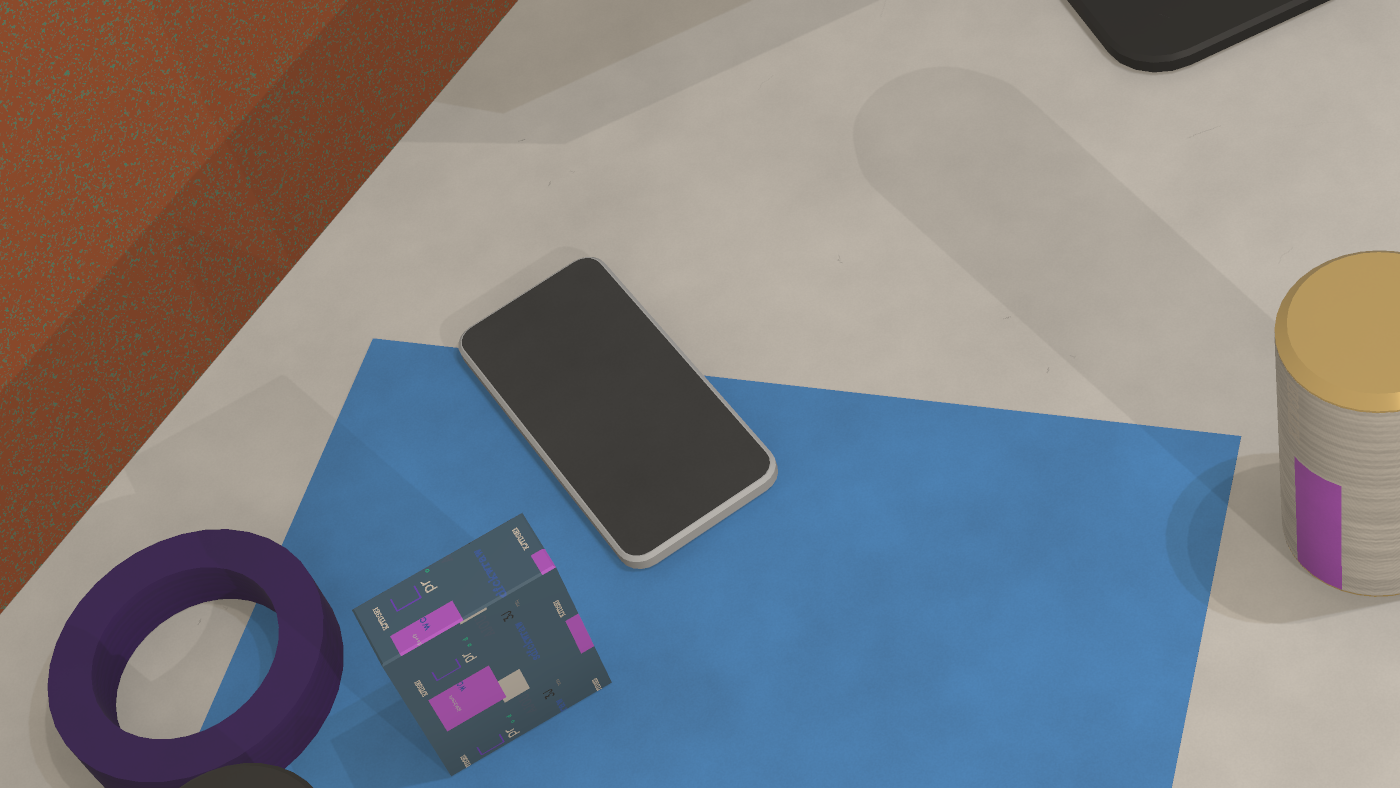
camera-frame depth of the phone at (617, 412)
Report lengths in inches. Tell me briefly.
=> Looks like 38.5 in.
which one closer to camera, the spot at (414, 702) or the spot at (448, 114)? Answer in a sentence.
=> The closer one is the spot at (414, 702).
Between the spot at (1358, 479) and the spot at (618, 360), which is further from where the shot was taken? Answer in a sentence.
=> The spot at (618, 360) is the more distant one.
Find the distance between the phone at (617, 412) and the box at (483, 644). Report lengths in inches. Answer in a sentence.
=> It's about 6.0 in.
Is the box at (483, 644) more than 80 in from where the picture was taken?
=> No
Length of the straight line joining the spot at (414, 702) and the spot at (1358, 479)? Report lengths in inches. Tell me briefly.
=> Roughly 13.2 in in a straight line.
